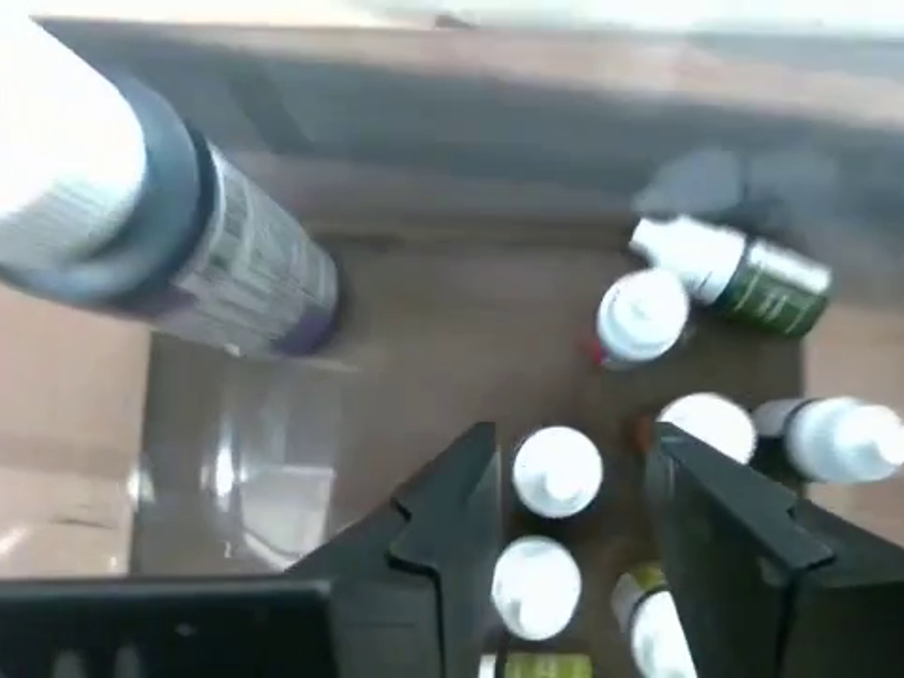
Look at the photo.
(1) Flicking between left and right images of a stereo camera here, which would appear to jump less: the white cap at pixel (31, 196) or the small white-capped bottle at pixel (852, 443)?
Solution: the small white-capped bottle
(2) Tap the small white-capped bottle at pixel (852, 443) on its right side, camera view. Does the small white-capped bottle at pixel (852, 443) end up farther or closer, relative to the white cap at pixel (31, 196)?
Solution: closer
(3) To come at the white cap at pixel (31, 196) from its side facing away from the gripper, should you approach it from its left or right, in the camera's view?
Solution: left
